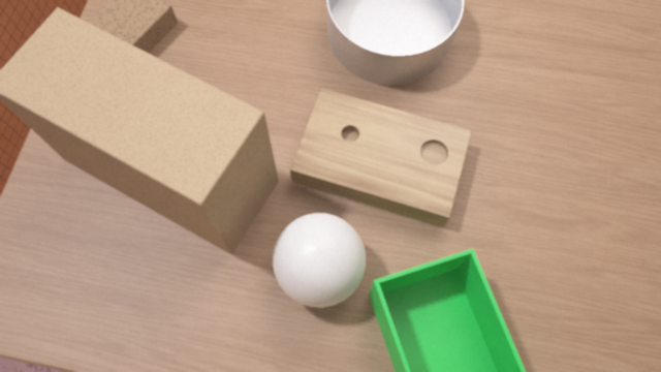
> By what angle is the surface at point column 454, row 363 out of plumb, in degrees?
90
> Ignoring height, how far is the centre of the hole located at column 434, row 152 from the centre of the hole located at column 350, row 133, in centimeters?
6.8
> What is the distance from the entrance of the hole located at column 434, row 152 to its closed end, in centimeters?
0.6
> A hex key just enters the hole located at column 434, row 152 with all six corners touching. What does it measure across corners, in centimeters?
2.2
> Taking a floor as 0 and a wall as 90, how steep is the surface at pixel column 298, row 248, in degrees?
24
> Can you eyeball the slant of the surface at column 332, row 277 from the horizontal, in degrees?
38
